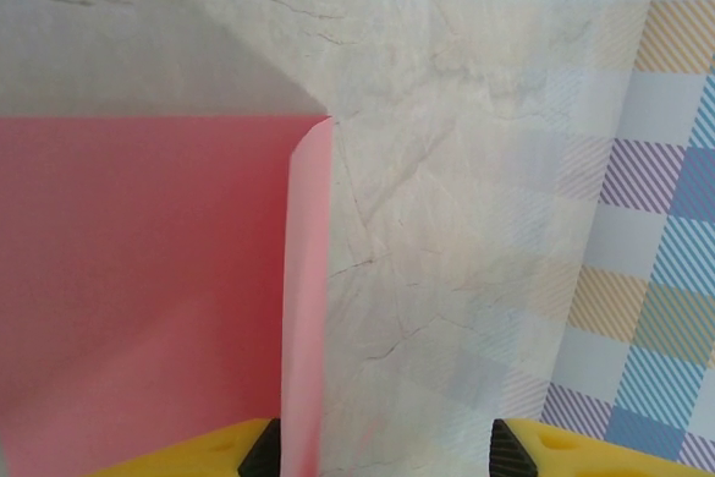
Q: how far to the pink paper at (141, 225) from the fingertips
In metres, please. Reply in plain English.
A: roughly 0.071 meters
